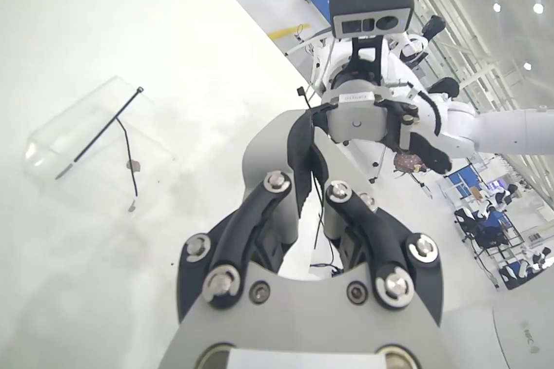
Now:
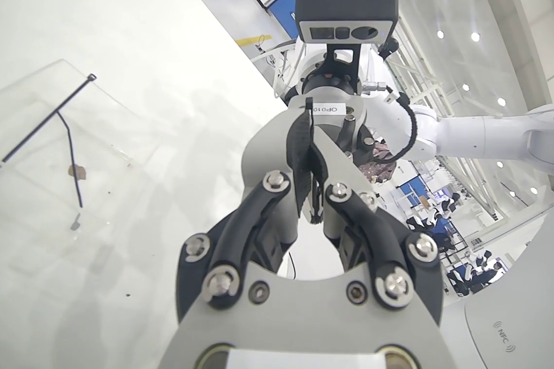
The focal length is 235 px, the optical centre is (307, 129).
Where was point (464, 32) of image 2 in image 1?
[526, 4]
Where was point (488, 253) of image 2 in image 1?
[547, 250]
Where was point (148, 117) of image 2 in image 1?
[188, 117]
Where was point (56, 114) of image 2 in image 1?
[115, 119]
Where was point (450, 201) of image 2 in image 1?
[505, 193]
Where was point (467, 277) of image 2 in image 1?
[522, 274]
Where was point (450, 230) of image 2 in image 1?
[504, 224]
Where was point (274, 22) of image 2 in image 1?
[313, 9]
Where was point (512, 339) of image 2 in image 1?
[537, 340]
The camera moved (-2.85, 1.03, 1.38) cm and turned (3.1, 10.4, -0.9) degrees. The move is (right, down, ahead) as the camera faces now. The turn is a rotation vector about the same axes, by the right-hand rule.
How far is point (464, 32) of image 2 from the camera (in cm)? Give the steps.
Same point in image 1: (526, 4)
Lens distortion: too large to triangulate
Depth by eye ~ 430.9 cm
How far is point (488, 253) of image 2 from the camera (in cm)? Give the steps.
Same point in image 1: (547, 250)
Lens distortion: too large to triangulate
Depth by eye ~ 440.3 cm
